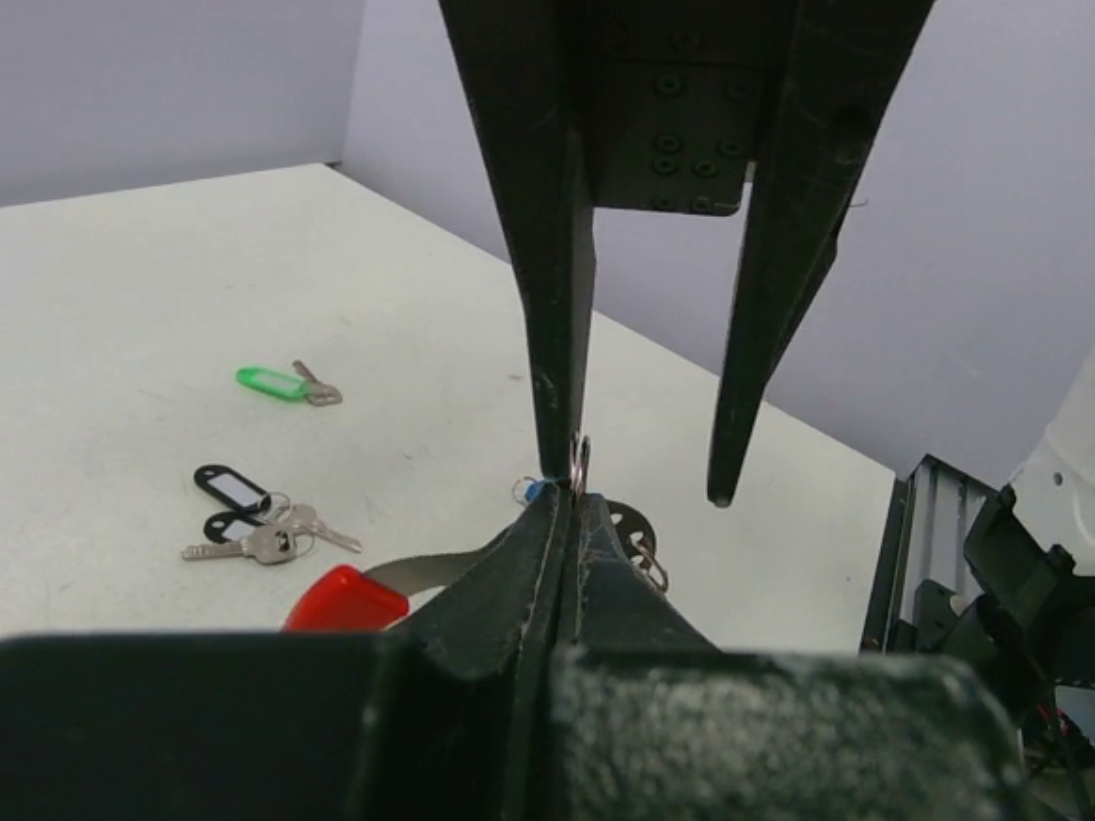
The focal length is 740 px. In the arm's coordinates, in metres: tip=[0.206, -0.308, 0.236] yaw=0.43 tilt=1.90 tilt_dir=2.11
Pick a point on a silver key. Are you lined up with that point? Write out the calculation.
Silver key: pixel (273, 545)
Spot straight below the gripper: below the image
Error right in the image ~ -0.107 m
Error up in the image ~ 0.178 m
Image right, in the arm's axes = (cos(yaw), sin(yaw)) = (cos(0.43), sin(0.43)) = (0.909, 0.417)
Image up, in the arm's axes = (-sin(yaw), cos(yaw)) = (-0.417, 0.909)
Move = error right * image right + error up * image up = -0.107 * (0.909, 0.417) + 0.178 * (-0.417, 0.909) = (-0.171, 0.117) m
Target = tip + move = (0.206, -0.308) + (-0.171, 0.117) = (0.035, -0.191) m
Length of the move = sqrt((-0.171)**2 + 0.117**2) = 0.207 m
Lined up (within 0.02 m)? 0.207 >= 0.02, so no
